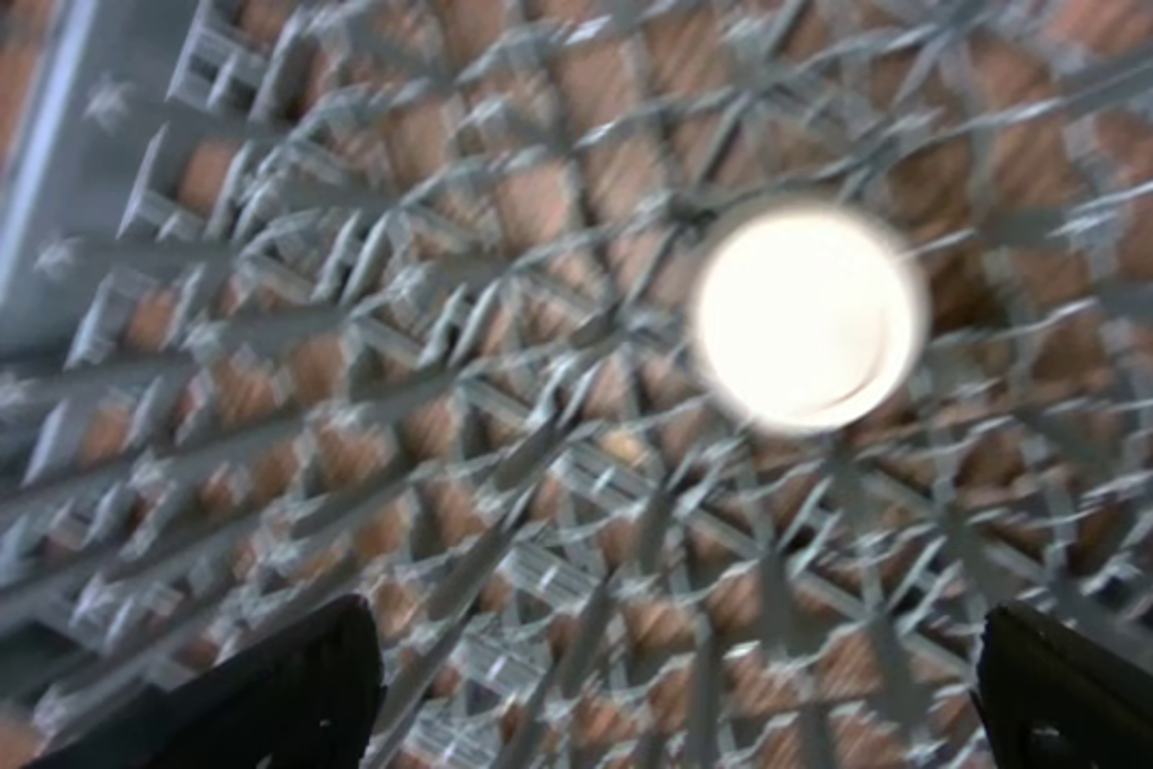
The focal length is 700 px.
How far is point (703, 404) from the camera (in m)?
0.282
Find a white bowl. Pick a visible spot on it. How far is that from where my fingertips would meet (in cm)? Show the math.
Where the fingertips would meet: at (675, 636), depth ≈ 9.5 cm
White bowl: at (808, 310), depth ≈ 17.2 cm
Ahead = object depth - fingertip depth = 17.2 - 9.5 = 7.7 cm
Right of the fingertips ≈ 3.3 cm
Down from the fingertips ≈ -5.2 cm
Straight-line distance = sqrt(ahead^2 + right^2 + down^2) = sqrt(7.7^2 + 3.3^2 + (-5.2)^2) = 9.9 cm
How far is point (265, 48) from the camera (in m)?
0.269
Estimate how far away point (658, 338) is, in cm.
28.1
